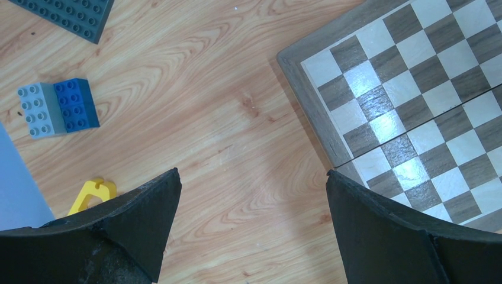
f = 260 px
Operator: Is the yellow block at (100,189) left or right of the gripper, and by how much? Measure in centimeters. A rough figure will do.
Robot: 20 centimetres to the left or so.
Operator: What's the approach-axis offset to the yellow block at (100,189) from the fingertips? Measure in centimeters. A rough figure will do.
Robot: 8 centimetres from the fingertips.
